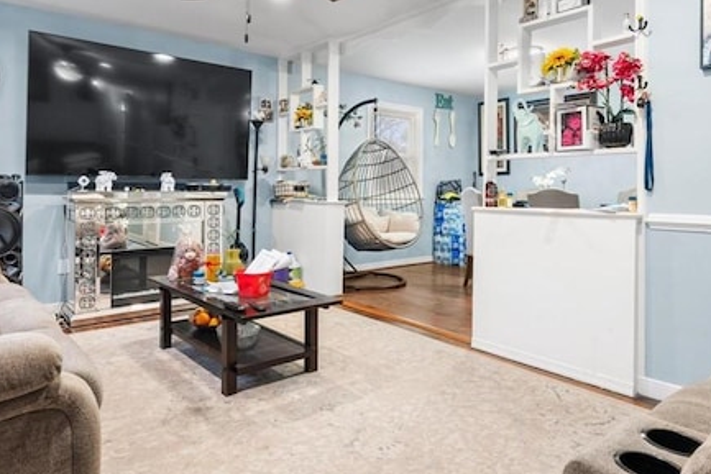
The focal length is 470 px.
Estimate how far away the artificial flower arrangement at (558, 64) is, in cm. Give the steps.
Edges: (542, 60), (578, 60)
Actual span ≈ 20.4 cm
Span in pixels = 578 - 542 = 36 px
Distance = focal length · actual span / span in pixels = 470 · 20.4 / 36 = 266.3 cm
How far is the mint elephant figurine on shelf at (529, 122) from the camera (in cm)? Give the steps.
Edges: (532, 99), (531, 153)
Actual span ≈ 34.5 cm
Span in pixels = √((532 - 531)² + (153 - 99)²) = 54 px
Distance = focal length · actual span / span in pixels = 470 · 34.5 / 54 = 300.3 cm
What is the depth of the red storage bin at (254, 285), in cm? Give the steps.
Edges: (235, 280), (272, 280)
Actual span ≈ 20.2 cm
Span in pixels = 272 - 235 = 37 px
Distance = focal length · actual span / span in pixels = 470 · 20.2 / 37 = 256.6 cm
